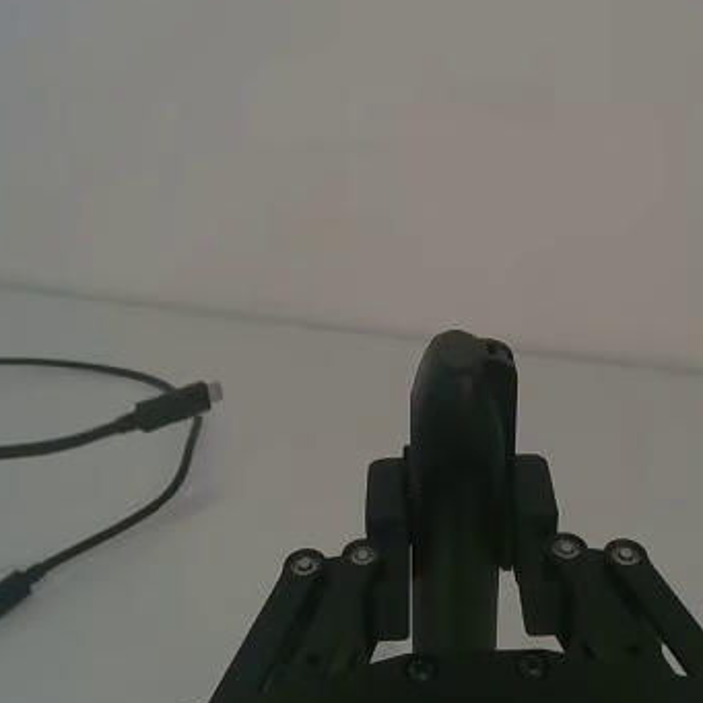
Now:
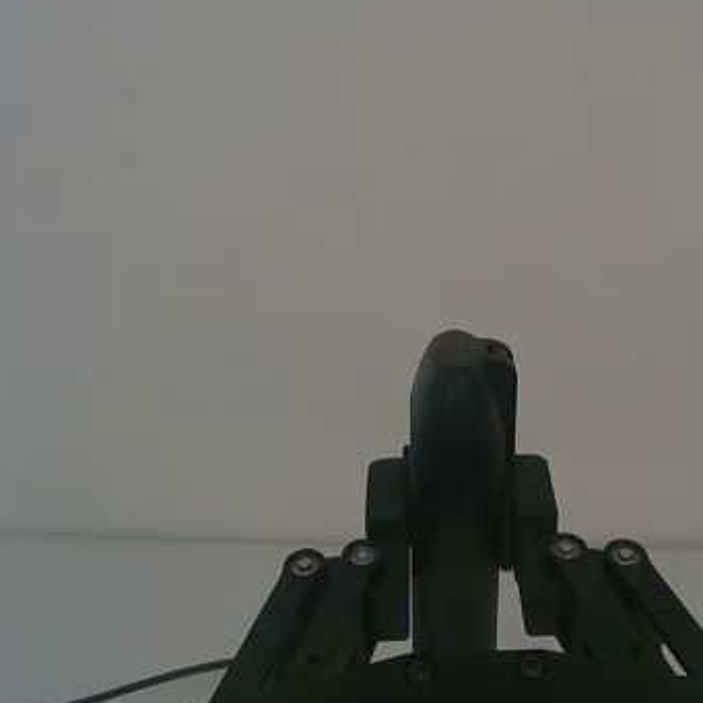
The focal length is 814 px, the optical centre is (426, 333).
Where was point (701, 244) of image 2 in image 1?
[521, 59]
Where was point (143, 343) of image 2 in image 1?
[2, 69]
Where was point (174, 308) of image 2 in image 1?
[37, 38]
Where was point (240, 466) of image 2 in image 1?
[83, 212]
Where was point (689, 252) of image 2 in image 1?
[510, 65]
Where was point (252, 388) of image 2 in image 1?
[104, 134]
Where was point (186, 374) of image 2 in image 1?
[41, 109]
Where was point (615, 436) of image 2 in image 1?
[425, 231]
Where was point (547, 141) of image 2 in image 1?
out of view
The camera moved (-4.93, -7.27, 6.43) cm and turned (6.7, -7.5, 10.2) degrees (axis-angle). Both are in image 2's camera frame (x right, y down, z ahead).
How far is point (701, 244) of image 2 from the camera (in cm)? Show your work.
In image 1: (521, 59)
Lens distortion: small
Without the rotation = (521, 59) rotated by (-6.7, 7.5, -10.2) degrees = (584, 135)
Shift in x = 584 - 701 = -117 px
Pixels from centre = 584 - 426 = 158 px
Depth = (focal length * move right - pixels from centre * move ahead) / shift = (814 * (-4.93) - 158 * 6.43) / (-117) = (-4013.02 - 1015.94) / (-117) = -5028.96 / (-117) = 43.0 cm
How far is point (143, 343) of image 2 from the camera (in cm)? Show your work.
In image 1: (2, 69)
Lens distortion: small
Without the rotation = (2, 69) rotated by (-6.7, 7.5, -10.2) degrees = (110, 245)
Shift in y = 245 - 343 = -98 px
Pixels from centre = 245 - 333 = -88 px
Depth = (focal length * move down - pixels from centre * move ahead) / shift = (814 * (-7.27) - (-88) * 6.43) / (-98) = (-5917.78 - (-565.84)) / (-98) = -5351.94 / (-98) = 54.6 cm
